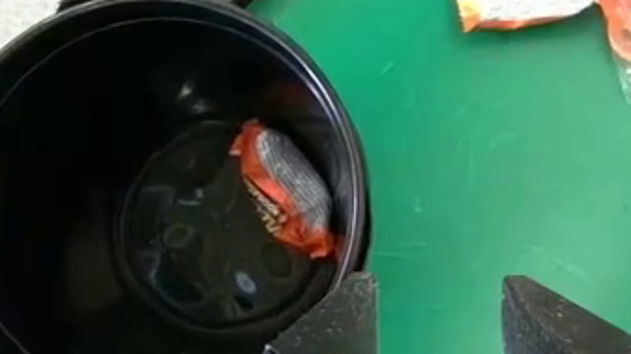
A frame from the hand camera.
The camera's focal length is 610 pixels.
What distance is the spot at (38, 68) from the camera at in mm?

237

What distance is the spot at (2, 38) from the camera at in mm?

1273

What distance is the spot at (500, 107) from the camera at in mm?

322

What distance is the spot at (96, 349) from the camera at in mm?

253

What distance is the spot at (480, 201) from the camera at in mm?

315

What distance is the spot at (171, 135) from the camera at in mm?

323

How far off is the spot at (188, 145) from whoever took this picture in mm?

326

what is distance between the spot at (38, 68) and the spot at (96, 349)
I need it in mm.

111

